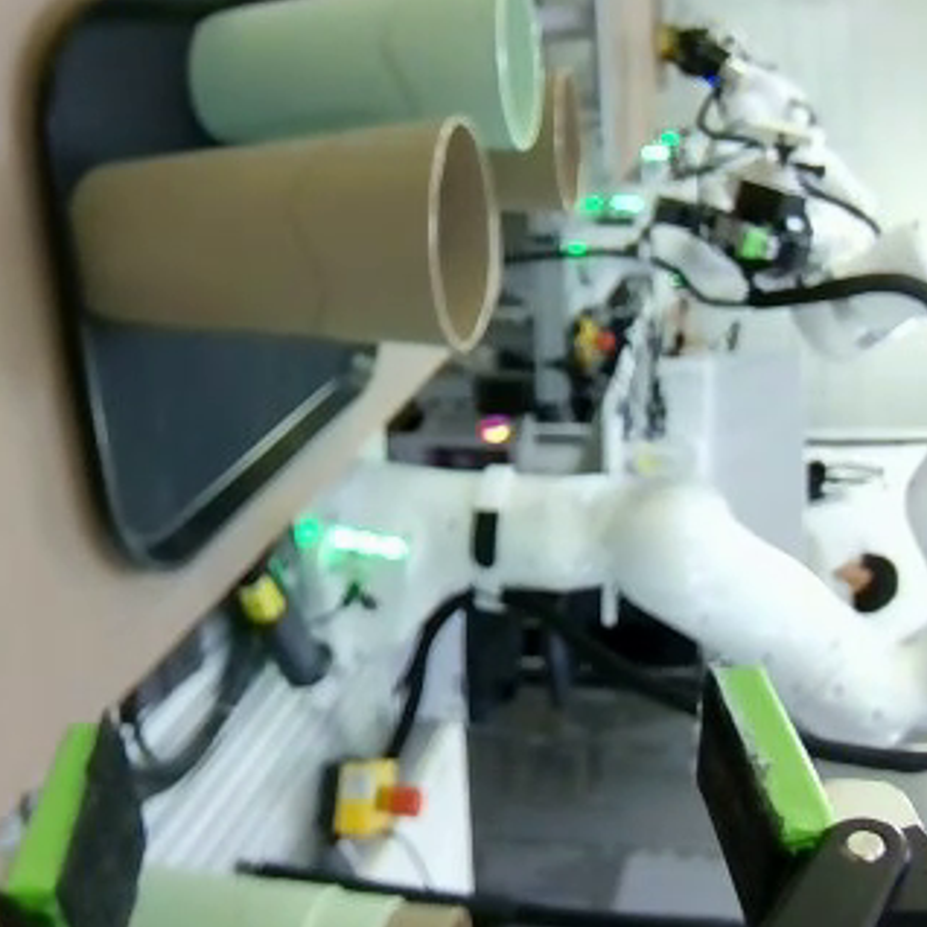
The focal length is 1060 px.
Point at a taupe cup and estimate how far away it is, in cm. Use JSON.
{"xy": [351, 237], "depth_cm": 36.5}
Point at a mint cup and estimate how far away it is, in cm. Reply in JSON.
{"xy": [330, 62], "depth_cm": 47.5}
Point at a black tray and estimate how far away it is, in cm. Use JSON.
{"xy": [196, 418], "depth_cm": 52.1}
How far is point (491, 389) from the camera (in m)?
2.52
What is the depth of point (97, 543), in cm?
44.7
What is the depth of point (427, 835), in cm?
115.2
